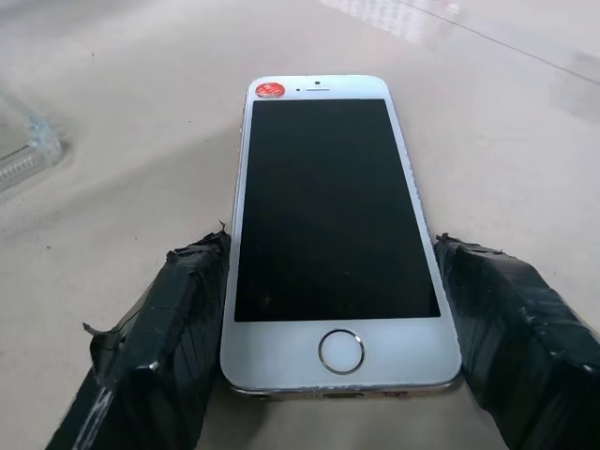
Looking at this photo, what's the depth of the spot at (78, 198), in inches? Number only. 4.7
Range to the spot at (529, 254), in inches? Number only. 4.1
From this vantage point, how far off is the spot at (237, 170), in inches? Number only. 4.6
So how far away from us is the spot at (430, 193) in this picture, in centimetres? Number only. 11.7
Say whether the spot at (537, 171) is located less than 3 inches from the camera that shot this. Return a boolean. false
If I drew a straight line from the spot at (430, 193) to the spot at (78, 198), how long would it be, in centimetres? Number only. 11.4
